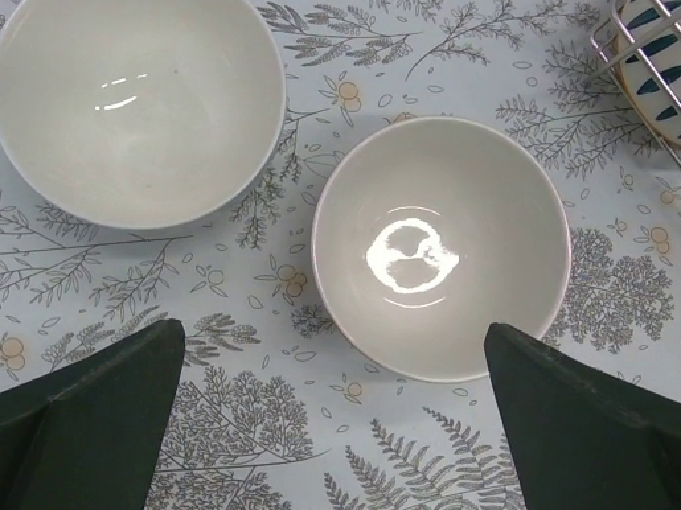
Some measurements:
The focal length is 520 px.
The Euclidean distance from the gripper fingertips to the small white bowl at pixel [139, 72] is 18.5 centimeters.
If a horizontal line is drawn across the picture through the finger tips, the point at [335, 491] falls below it.
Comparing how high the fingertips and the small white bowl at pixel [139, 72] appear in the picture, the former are lower.
